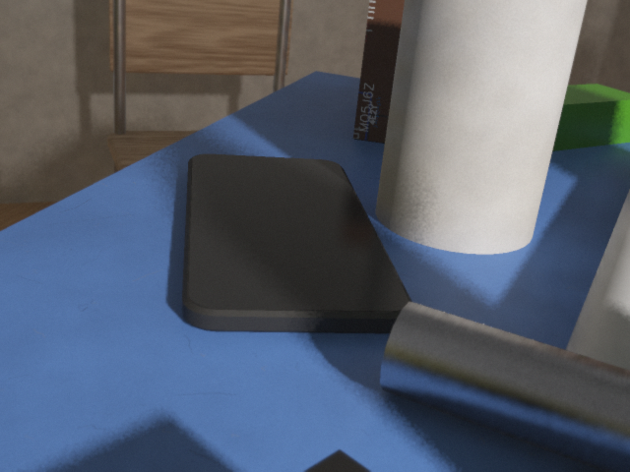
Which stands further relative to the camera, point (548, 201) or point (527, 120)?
point (548, 201)

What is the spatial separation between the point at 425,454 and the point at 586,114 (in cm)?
34.4

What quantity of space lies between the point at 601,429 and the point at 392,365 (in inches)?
2.15

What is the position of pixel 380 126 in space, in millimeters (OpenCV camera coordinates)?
(39, -65, 451)

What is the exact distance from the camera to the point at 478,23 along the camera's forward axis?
281 mm

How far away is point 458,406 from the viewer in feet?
0.66

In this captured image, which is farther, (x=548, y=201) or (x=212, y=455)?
(x=548, y=201)

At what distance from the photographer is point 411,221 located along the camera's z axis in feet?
1.05

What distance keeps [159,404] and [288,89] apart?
38.9 centimetres

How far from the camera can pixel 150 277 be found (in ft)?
0.89

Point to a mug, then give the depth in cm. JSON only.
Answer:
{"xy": [474, 120], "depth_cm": 29.5}

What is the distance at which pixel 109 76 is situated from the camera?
2433mm

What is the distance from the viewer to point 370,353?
0.781ft

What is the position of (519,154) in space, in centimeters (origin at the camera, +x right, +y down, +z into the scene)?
(8.1, -3.2, 30.3)

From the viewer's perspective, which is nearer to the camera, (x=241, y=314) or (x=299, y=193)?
(x=241, y=314)

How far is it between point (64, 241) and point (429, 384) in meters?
0.16

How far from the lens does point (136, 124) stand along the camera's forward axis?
8.288 feet

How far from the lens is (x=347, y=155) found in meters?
0.43
